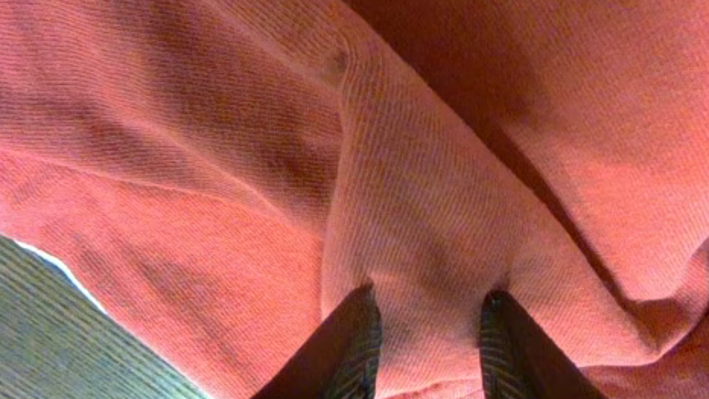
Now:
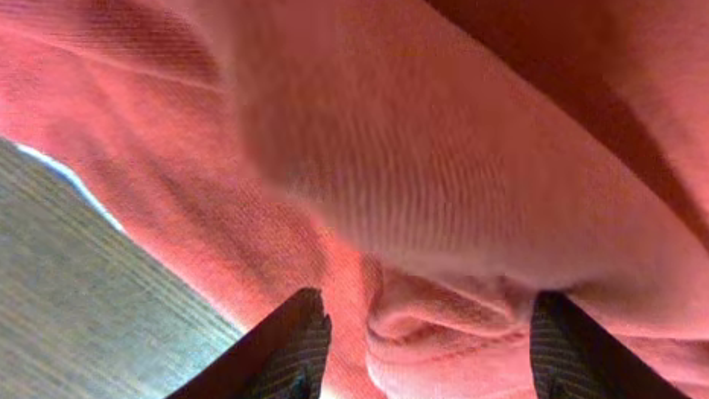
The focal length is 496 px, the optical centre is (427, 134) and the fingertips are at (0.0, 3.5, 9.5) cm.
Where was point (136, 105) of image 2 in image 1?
[120, 207]
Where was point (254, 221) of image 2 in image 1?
[218, 299]
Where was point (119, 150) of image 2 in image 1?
[104, 243]
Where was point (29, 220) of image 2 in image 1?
[17, 305]
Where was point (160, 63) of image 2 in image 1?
[144, 172]
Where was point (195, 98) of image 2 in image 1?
[170, 199]
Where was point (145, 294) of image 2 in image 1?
[118, 367]
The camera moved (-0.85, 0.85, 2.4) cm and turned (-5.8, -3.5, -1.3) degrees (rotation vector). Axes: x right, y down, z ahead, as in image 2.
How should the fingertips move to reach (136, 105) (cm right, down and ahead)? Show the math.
Match in image 1: (120, 207)
Lens distortion: small
Without the rotation = (120, 207) rotated by (5.8, 3.5, 1.3) degrees = (162, 148)
Shift in y = 148 - 105 = 43 px
Pixels from centre = 148 - 134 = 14 px
Depth = (focal length * move down - pixels from centre * move ahead) / shift = (496 * 0.85 - 14 * 2.4) / 43 = (421.6 - 33.6) / 43 = 388 / 43 = 9.0 cm
Right of the camera = (x - centre x) * depth / focal length = (136 - 427) * 9.0 / 496 = -5.3 cm
Down from the camera = (y - centre y) * depth / focal length = (105 - 134) * 9.0 / 496 = -0.5 cm
From the fingertips = (right, down, depth) - fingertips = (-5.3, -0.5, 9.0) - (0.0, 3.5, 9.5) = (-5.3, -4.0, -0.5) cm
Between the fingers? no
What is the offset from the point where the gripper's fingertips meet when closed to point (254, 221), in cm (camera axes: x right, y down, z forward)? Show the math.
Match in image 1: (218, 299)
Lens distortion: small
Without the rotation = (218, 299) rotated by (5.8, 3.5, 1.3) degrees = (255, 238)
Shift in y = 238 - 221 = 17 px
Pixels from centre = 238 - 134 = 104 px
Depth = (focal length * move down - pixels from centre * move ahead) / shift = (496 * 0.85 - 104 * 2.4) / 17 = (421.6 - 249.6) / 17 = 172 / 17 = 10.1 cm
Right of the camera = (x - centre x) * depth / focal length = (254 - 427) * 10.1 / 496 = -3.5 cm
Down from the camera = (y - centre y) * depth / focal length = (221 - 134) * 10.1 / 496 = 1.8 cm
From the fingertips = (right, down, depth) - fingertips = (-3.5, 1.8, 10.1) - (0.0, 3.5, 9.5) = (-3.5, -1.7, 0.6) cm
Between the fingers? maybe
